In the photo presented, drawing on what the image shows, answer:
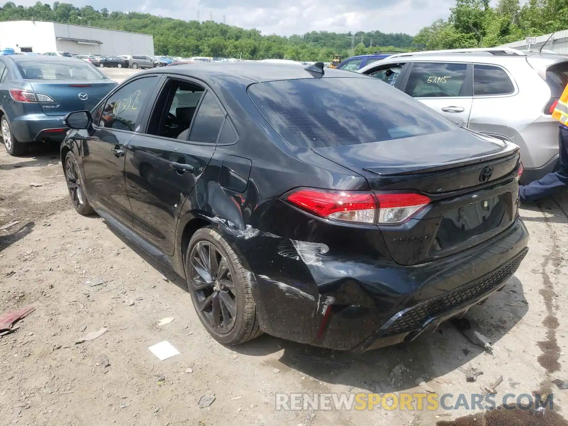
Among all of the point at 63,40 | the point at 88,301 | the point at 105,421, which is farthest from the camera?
the point at 63,40

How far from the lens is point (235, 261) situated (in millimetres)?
2609

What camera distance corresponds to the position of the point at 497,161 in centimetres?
253

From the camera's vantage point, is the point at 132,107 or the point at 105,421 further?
the point at 132,107

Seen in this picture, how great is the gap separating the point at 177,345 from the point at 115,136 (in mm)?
1905

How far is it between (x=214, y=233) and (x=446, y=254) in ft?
4.34

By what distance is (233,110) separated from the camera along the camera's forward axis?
278 cm

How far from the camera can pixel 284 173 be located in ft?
7.72

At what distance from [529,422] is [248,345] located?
1647 mm

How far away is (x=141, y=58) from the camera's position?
66.1 meters

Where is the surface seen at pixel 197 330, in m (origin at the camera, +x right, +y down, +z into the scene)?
(-0.61, 0.82, 3.18)

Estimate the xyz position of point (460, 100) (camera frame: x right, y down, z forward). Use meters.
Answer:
(2.25, -1.43, 5.82)

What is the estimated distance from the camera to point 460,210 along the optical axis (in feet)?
7.77

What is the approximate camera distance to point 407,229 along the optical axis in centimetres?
218

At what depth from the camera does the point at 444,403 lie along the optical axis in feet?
8.14

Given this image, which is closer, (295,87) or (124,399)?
(124,399)

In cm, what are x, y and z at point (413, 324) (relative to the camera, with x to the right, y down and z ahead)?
(66, 56, 230)

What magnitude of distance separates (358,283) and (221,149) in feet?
3.88

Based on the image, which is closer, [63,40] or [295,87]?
[295,87]

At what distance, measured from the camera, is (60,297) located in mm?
3576

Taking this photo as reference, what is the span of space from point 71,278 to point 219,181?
201 centimetres

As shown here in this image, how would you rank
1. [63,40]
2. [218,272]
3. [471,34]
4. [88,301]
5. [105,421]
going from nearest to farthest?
[105,421] < [218,272] < [88,301] < [471,34] < [63,40]

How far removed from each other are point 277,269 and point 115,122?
8.08 ft
